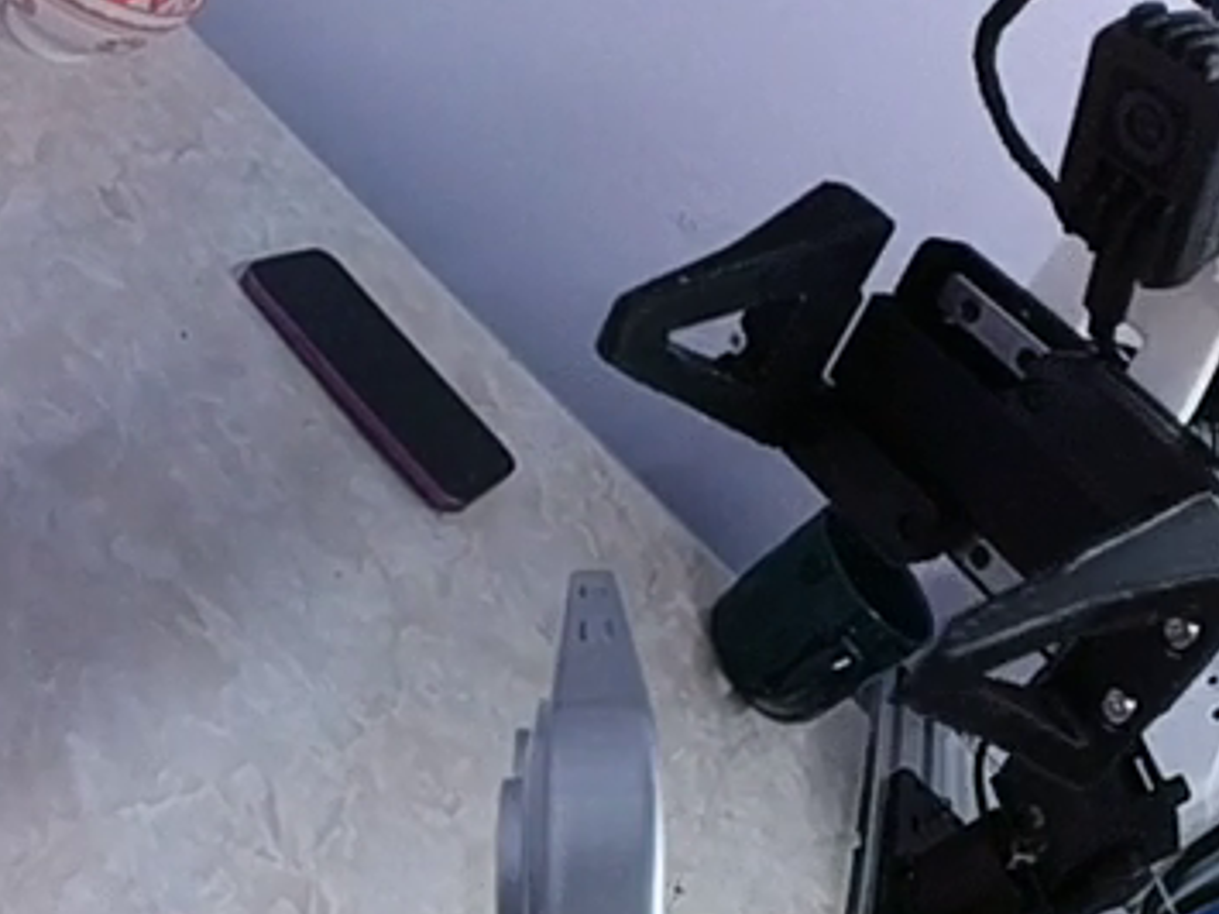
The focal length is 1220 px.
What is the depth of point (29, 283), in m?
0.426
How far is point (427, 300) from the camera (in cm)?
64.2
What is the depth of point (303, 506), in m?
0.461
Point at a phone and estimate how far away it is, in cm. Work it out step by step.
Pixel: (410, 414)
Opposite edges: (269, 258), (481, 492)
Size in pixels = sqrt((481 - 269)**2 + (492 - 258)**2) = 316 px
True size ~ 14.6 cm
Depth = focal length * true size / size in pixels = 1220 * 14.6 / 316 = 56.4 cm
